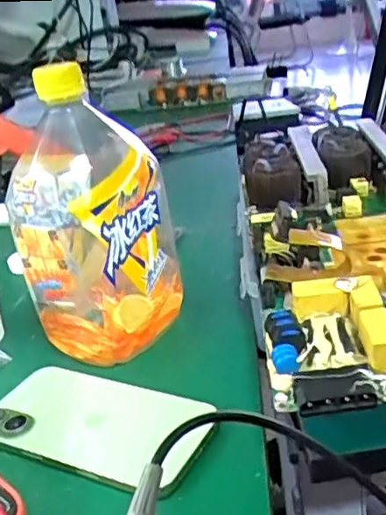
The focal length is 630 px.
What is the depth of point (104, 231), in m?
0.395
